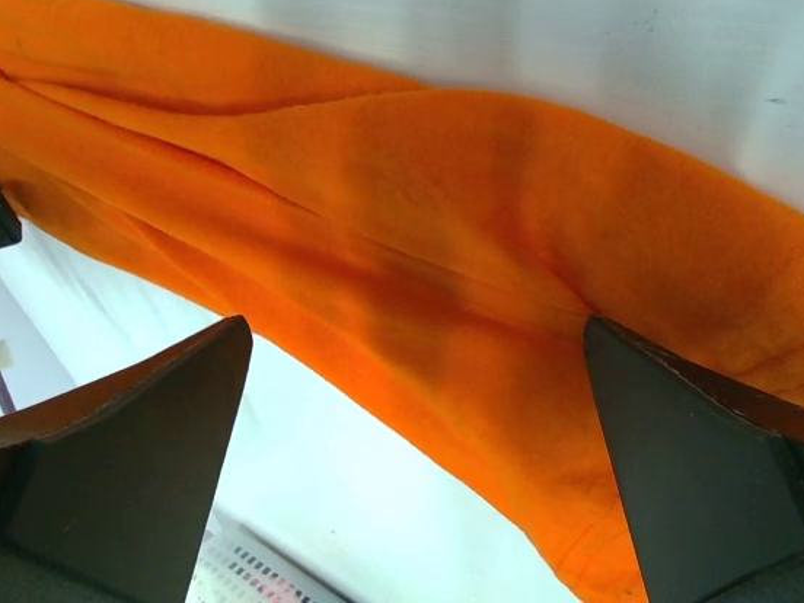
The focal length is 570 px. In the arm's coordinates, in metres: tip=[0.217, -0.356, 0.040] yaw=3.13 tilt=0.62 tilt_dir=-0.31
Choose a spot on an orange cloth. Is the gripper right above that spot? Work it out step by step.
Orange cloth: pixel (426, 239)
Where the gripper would land: (460, 279)
Gap right in the picture ~ -0.011 m
Gap up in the picture ~ 0.012 m
Picture right, in the arm's axes = (cos(yaw), sin(yaw)) = (cos(3.13), sin(3.13)) = (-1.000, 0.012)
Picture up, in the arm's axes = (-sin(yaw), cos(yaw)) = (-0.012, -1.000)
Move = gap right * picture right + gap up * picture up = -0.011 * (-1.000, 0.012) + 0.012 * (-0.012, -1.000) = (0.011, -0.012) m
New position = tip + move = (0.217, -0.356) + (0.011, -0.012) = (0.228, -0.368) m
Distance to move = sqrt(0.011**2 + (-0.012)**2) = 0.016 m
Lined up (within 0.02 m)? 0.016 < 0.02, so yes
